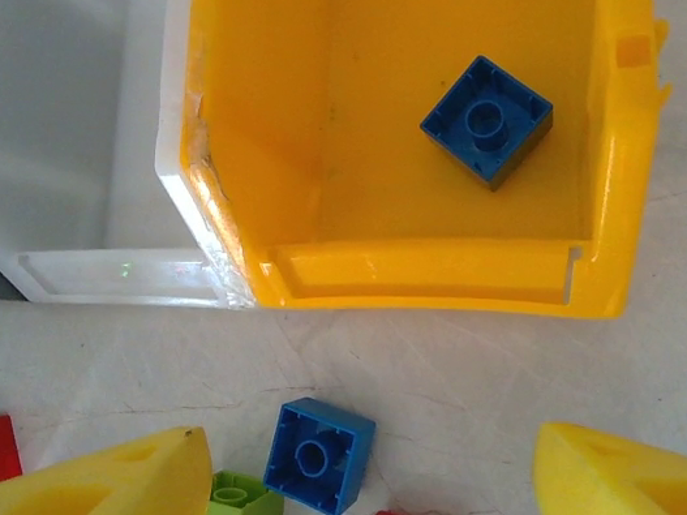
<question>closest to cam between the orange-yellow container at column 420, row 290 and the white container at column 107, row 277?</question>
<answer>the orange-yellow container</answer>
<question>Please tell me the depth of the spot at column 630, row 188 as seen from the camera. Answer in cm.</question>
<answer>11.4 cm</answer>
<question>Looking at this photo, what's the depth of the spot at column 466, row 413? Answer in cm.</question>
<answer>18.6 cm</answer>
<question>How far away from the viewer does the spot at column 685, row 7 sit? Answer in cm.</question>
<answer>17.2 cm</answer>
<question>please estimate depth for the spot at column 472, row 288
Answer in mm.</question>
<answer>155 mm</answer>
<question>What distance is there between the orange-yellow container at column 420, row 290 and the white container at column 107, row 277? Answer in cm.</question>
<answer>12.7 cm</answer>
